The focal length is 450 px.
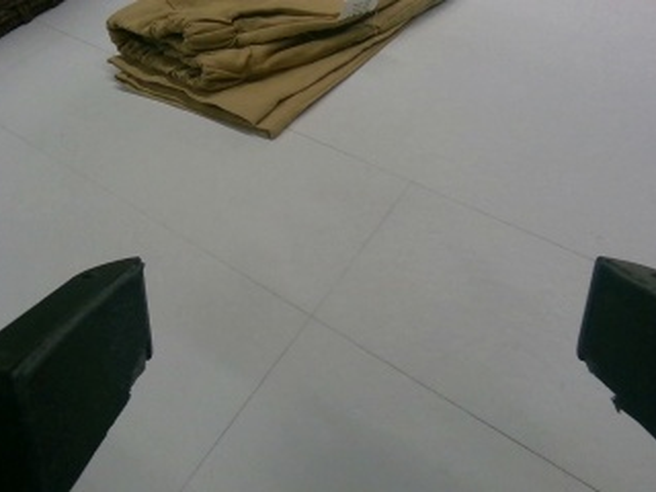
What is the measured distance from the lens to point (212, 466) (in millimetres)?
166

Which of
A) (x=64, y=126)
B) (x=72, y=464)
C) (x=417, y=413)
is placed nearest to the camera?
(x=72, y=464)

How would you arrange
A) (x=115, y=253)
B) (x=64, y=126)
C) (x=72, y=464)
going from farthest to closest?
(x=64, y=126)
(x=115, y=253)
(x=72, y=464)

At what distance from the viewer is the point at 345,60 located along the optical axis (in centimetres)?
29.1

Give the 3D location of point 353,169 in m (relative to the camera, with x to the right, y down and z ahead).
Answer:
(0.014, -0.042, 0.246)

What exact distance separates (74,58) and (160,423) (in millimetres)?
283

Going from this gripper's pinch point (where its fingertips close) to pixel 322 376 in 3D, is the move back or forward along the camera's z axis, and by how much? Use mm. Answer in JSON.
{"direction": "forward", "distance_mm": 71}

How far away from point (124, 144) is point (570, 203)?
0.831 feet

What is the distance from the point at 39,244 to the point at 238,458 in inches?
6.12

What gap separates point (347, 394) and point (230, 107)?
17.9cm

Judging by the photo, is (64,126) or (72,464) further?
(64,126)

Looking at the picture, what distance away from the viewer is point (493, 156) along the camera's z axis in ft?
0.805

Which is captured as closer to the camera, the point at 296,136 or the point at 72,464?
the point at 72,464

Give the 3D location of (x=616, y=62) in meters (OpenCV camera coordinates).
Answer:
(0.185, -0.118, 0.287)

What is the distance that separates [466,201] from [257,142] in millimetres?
123

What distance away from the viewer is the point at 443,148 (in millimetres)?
251

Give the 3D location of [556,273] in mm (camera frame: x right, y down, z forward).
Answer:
(104, 13, 204)

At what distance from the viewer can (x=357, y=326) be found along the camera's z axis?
0.194 meters

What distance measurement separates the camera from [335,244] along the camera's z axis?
0.719 feet

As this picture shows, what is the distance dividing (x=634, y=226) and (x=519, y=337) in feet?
0.287

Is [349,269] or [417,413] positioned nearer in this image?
[417,413]

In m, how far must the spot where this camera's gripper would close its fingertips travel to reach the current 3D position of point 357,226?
0.113

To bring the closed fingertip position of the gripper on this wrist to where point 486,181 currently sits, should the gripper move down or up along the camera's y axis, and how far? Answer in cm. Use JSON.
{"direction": "up", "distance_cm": 4.1}

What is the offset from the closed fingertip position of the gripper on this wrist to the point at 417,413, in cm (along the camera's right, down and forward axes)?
(2.7, 5.8, 6.1)

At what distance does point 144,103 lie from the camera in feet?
0.949

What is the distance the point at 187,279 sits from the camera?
212mm

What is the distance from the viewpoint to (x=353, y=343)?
0.190 metres
